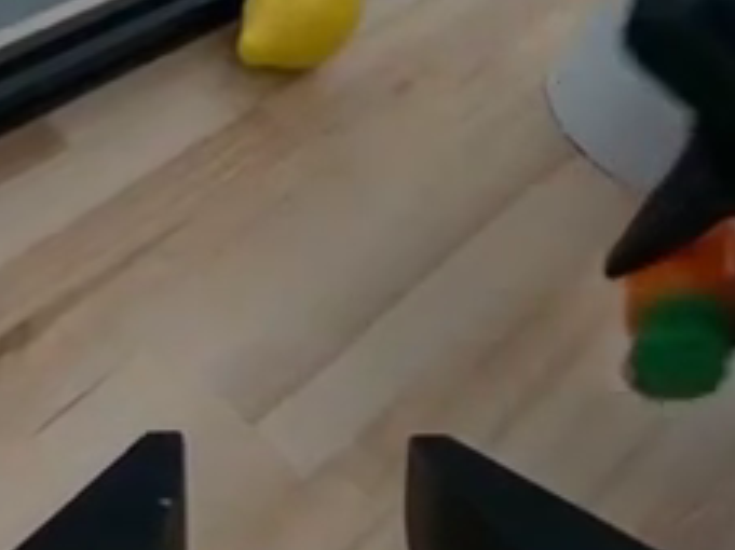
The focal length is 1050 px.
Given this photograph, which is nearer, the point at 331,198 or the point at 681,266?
the point at 681,266

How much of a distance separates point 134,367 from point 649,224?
16.7cm

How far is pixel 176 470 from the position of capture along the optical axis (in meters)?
0.095

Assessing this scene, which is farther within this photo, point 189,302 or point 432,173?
point 432,173

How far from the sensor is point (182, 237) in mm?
354

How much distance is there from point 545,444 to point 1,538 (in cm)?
18.3

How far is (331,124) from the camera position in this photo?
0.415 metres

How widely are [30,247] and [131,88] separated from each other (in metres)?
0.086

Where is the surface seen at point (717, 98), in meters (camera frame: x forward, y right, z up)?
(0.288, 0.088, 0.045)

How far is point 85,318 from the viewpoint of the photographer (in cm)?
32.1

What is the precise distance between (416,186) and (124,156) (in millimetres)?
115

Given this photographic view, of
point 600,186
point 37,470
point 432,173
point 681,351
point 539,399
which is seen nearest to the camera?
point 37,470

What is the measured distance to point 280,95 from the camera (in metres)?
0.414

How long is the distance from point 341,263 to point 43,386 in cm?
11.9

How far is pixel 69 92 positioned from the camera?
36.6 centimetres

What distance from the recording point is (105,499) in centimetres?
8.6

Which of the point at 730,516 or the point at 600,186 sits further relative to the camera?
the point at 600,186

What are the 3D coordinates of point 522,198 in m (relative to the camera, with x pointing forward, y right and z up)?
(0.432, 0.059, 0.030)

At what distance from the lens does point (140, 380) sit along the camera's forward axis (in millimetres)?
316

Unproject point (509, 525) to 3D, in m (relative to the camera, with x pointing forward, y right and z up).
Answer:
(0.085, 0.011, -0.020)

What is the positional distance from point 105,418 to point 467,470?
0.741 ft

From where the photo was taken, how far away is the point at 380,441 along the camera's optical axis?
0.338 metres

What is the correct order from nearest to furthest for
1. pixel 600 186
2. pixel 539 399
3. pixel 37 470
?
pixel 37 470 → pixel 539 399 → pixel 600 186
